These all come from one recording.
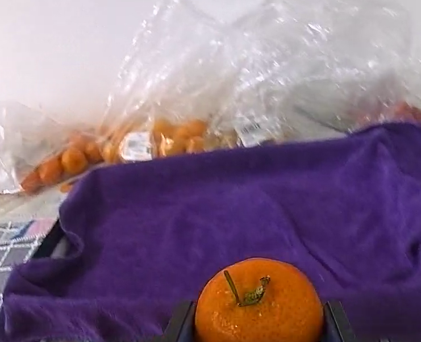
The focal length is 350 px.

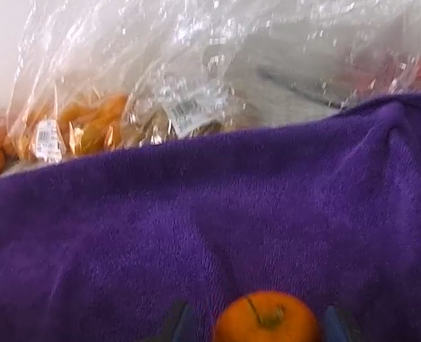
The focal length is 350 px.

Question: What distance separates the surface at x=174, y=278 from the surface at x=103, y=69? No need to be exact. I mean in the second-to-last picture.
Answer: approx 396 millimeters

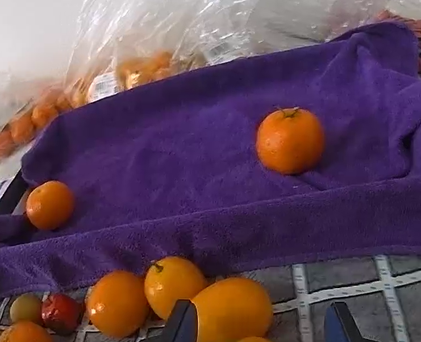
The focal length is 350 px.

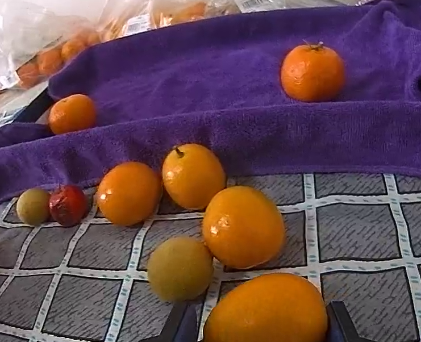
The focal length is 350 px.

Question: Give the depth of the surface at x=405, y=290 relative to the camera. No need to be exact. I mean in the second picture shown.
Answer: It's roughly 133 millimeters from the lens.

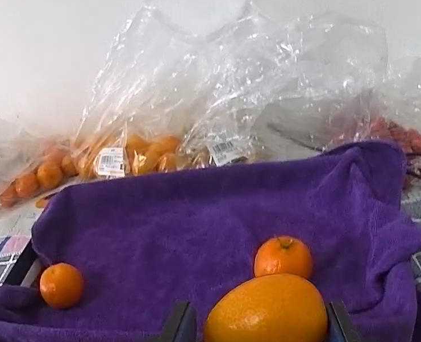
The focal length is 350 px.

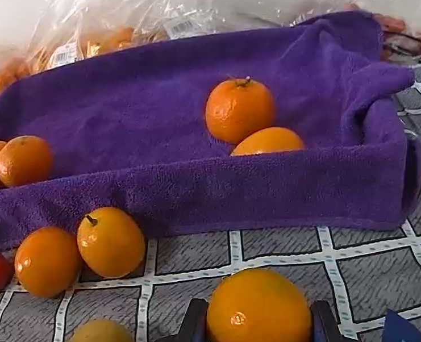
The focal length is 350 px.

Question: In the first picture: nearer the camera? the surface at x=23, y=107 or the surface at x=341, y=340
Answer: The surface at x=341, y=340 is closer.

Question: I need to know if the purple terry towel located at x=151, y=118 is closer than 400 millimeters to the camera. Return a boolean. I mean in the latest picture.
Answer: True

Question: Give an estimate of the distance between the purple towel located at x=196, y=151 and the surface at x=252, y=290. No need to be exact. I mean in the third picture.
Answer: Best guess: 150 millimeters.

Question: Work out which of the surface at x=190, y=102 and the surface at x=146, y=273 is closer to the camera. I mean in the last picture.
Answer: The closer one is the surface at x=146, y=273.

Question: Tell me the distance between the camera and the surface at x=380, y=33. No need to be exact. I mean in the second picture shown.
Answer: I'd estimate 184 millimeters.

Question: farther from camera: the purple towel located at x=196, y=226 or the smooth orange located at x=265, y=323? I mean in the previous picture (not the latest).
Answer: The purple towel is the farther one.

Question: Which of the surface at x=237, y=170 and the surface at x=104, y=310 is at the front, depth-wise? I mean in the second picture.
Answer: the surface at x=104, y=310

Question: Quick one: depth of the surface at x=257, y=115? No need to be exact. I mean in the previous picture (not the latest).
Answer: That's 374 millimeters.

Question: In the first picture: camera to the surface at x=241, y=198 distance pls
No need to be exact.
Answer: The camera is 340 millimeters from the surface at x=241, y=198.

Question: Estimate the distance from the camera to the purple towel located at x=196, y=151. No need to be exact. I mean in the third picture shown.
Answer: The purple towel located at x=196, y=151 sits about 273 millimeters away.

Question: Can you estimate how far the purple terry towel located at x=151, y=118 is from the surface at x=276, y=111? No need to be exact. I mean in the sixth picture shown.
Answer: roughly 94 millimeters

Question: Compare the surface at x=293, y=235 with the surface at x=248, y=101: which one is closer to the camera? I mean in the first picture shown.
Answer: The surface at x=293, y=235 is closer to the camera.

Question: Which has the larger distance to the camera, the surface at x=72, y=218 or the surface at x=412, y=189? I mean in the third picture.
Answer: Farther: the surface at x=72, y=218

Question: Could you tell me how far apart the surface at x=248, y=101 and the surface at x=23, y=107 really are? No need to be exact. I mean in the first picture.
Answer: My estimate is 316 millimeters.

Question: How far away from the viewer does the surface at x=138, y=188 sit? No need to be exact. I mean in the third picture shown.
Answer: The depth is 262 millimeters.

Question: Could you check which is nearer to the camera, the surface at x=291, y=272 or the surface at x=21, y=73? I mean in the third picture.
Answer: Should be the surface at x=291, y=272.

